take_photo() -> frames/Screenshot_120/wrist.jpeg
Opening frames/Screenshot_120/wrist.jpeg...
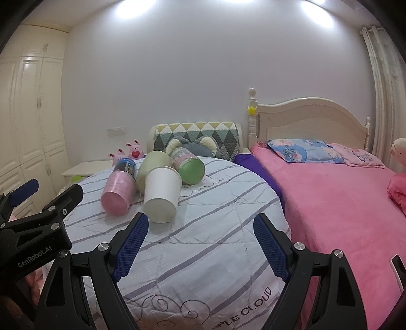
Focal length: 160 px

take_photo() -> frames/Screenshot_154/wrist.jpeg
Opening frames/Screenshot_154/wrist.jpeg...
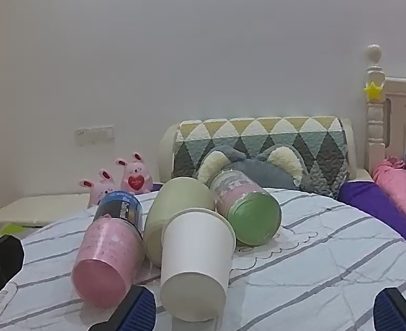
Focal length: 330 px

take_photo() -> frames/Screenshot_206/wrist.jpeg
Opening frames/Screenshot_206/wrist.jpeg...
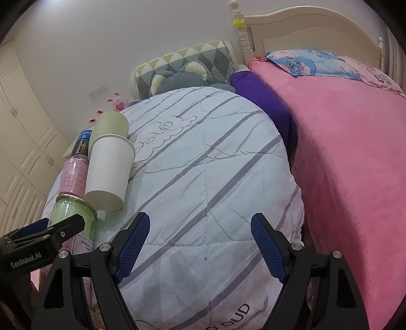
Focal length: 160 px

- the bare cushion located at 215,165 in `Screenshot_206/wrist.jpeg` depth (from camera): 18cm
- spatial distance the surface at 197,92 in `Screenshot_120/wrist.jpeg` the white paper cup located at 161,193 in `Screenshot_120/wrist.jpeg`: 118cm
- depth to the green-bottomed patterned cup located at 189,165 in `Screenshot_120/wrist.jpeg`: 35cm
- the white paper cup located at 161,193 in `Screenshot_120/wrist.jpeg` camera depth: 23cm
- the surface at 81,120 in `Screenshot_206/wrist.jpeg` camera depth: 133cm
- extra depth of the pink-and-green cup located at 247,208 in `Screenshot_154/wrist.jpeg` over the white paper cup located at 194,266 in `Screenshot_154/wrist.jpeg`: 12cm
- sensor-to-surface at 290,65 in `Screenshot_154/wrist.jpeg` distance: 125cm
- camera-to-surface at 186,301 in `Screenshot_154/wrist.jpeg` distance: 23cm
